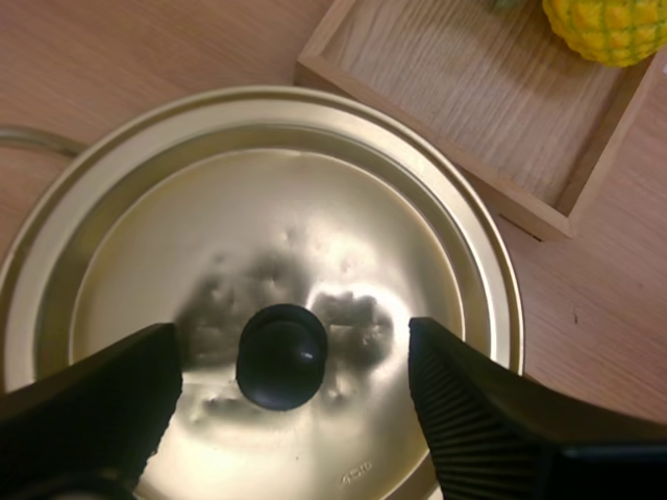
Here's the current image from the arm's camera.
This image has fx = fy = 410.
Side to side, the width of the black knob is about 2.5 cm.
The nearer to the camera, of the pineapple and the lid, is the lid.
Seen from the camera, the black knob lies at a depth of 11.7 cm.
